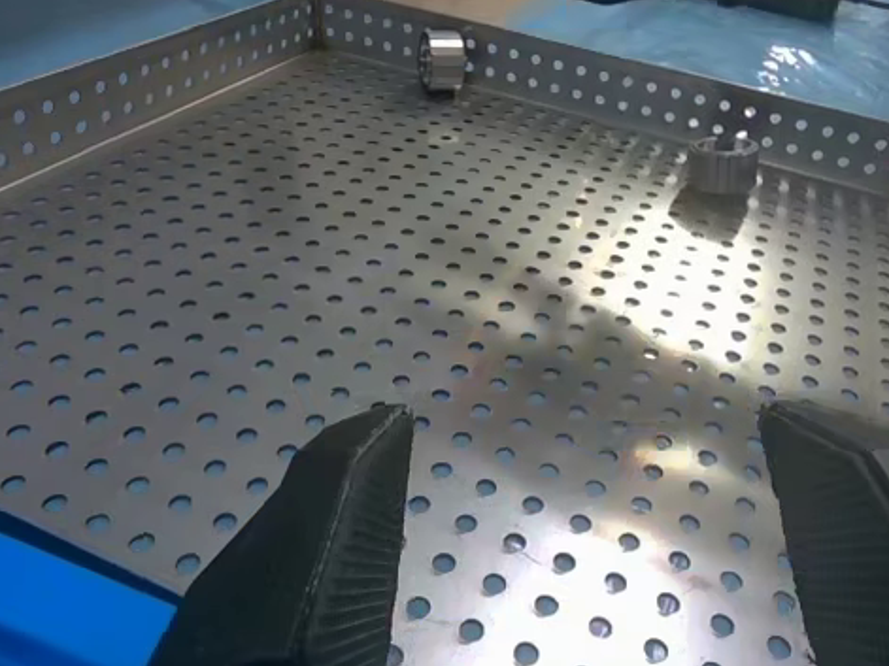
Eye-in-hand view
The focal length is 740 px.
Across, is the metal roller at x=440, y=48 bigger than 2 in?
No.

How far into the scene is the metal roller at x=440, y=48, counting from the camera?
Around 17.6 in.

